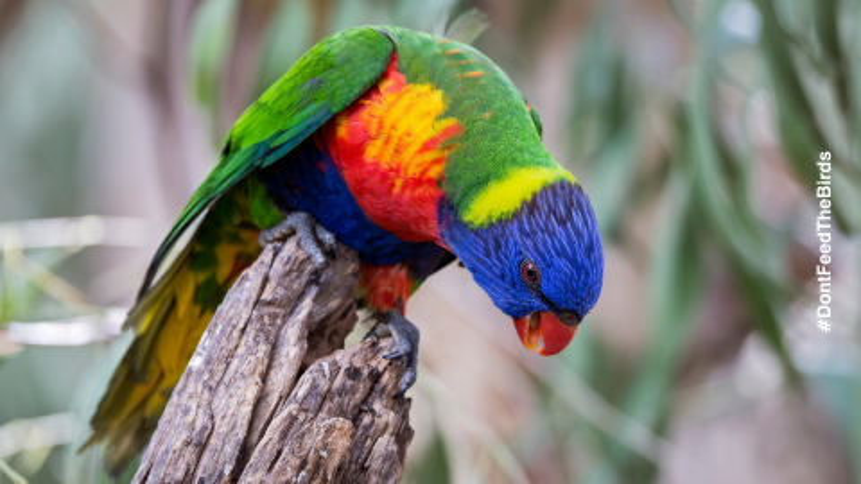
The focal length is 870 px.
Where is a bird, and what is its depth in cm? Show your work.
Location: (375, 196)
Edge pixels: (128, 318), (540, 142)
Apparent size = √((540 - 128)² + (318 - 142)²) = 448 px
Physical size ≈ 16.7 cm
Depth = focal length · physical size / apparent size = 870 · 16.7 / 448 = 32.4 cm
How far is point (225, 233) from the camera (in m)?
0.363
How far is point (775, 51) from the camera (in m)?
0.410
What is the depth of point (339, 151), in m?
0.327
